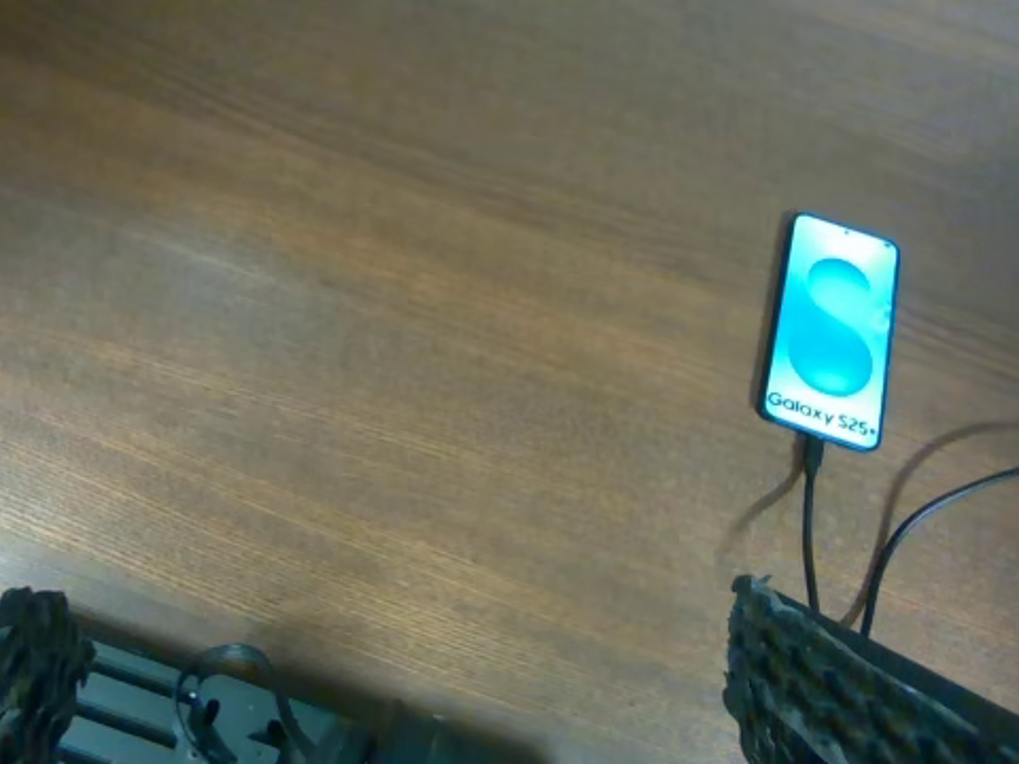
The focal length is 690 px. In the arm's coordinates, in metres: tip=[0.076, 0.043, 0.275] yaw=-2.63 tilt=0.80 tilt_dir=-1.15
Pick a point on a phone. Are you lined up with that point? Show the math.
Phone: at (824, 380)
Going straight down, the gripper lands at: (354, 626)
Error right in the picture ≈ 0.289 m
Error up in the picture ≈ 0.149 m
Picture right, in the arm's axes = (cos(yaw), sin(yaw)) = (cos(-2.63), sin(-2.63)) = (-0.872, -0.490)
Picture up, in the arm's axes = (-sin(yaw), cos(yaw)) = (0.490, -0.872)
Move = error right × picture right + error up × picture up = 0.289 × (-0.872, -0.490) + 0.149 × (0.490, -0.872) = (-0.179, -0.272) m
New position = tip + move = (0.076, 0.043) + (-0.179, -0.272) = (-0.103, -0.229) m
Length of the move = √((-0.179)² + (-0.272)²) = 0.326 m
Lined up (within 0.02 m)? 0.326 ≥ 0.02, so no
